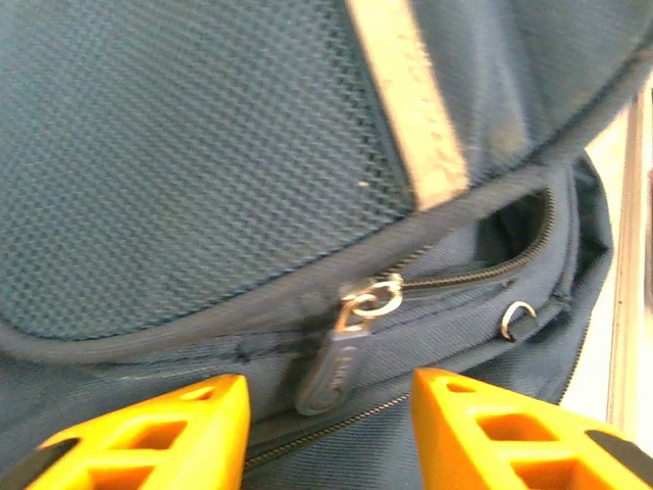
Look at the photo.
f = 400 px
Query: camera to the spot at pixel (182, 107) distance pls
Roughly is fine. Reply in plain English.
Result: The depth is 7 centimetres.
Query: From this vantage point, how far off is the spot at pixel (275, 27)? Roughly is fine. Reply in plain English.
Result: About 7 centimetres.
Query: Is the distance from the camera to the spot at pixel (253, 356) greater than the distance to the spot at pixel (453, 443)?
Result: Yes
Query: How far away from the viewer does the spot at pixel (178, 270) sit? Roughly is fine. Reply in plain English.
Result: Close to 7 centimetres.
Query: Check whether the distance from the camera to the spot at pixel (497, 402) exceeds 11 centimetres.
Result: No
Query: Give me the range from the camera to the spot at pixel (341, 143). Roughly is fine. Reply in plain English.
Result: Close to 7 centimetres.
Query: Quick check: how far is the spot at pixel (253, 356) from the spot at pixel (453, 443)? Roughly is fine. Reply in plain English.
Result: Estimated: 5 centimetres.
